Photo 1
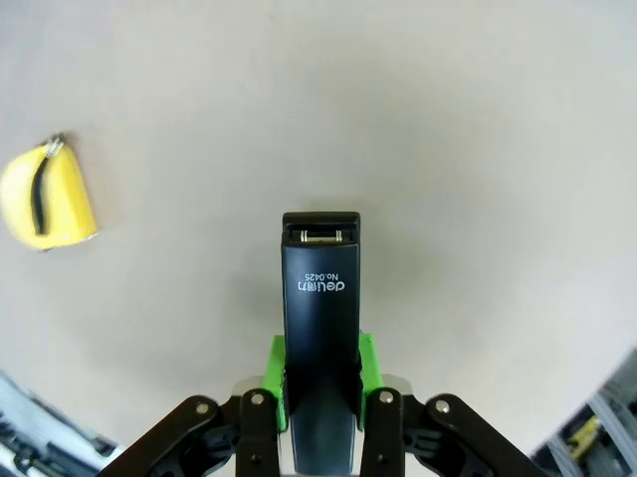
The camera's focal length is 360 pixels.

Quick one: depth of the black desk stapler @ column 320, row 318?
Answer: around 4.7 inches
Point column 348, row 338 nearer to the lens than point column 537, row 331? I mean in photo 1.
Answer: yes
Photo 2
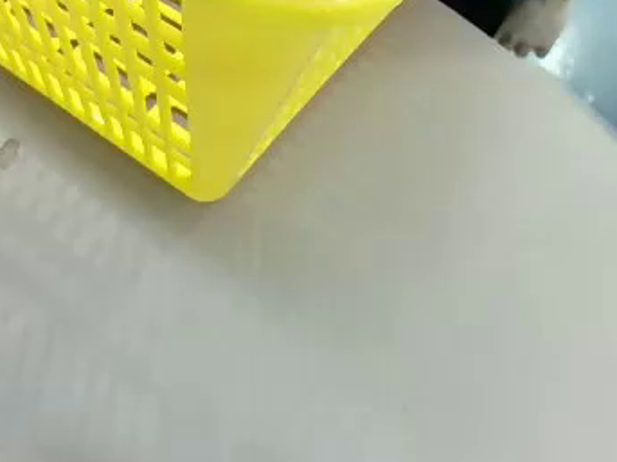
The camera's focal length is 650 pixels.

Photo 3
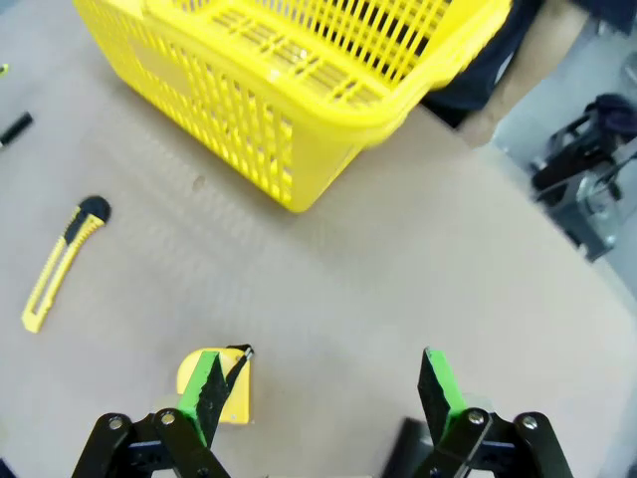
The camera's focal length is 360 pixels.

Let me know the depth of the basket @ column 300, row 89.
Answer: around 5.3 inches
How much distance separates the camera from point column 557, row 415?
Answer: around 12.2 inches
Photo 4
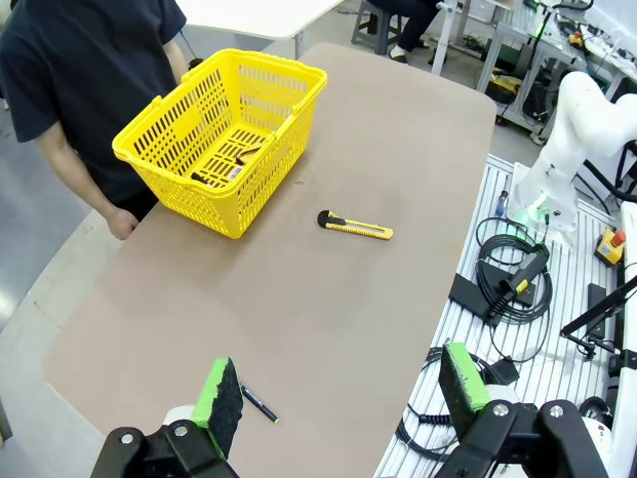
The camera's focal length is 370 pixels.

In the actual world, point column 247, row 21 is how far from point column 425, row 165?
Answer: around 35.7 inches
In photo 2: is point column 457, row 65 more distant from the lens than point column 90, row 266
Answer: yes
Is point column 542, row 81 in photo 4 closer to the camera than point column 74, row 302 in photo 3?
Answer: no
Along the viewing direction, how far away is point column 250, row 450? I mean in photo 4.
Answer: around 19.2 inches
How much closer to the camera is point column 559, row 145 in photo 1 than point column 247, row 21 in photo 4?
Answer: 40.7 inches
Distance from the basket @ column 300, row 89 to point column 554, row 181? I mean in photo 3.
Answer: around 69.4 inches
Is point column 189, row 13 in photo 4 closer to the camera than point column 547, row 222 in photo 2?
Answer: no
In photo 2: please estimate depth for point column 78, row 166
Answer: around 11.4 inches
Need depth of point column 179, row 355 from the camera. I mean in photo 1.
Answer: around 8.9 inches
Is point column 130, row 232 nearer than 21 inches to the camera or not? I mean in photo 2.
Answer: yes
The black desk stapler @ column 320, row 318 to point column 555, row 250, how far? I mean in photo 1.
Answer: around 6.5 inches
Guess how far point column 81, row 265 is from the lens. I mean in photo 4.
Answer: around 62.6 inches
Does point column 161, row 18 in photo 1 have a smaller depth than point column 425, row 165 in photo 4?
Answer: yes
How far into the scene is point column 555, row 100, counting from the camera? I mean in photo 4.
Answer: around 79.9 inches
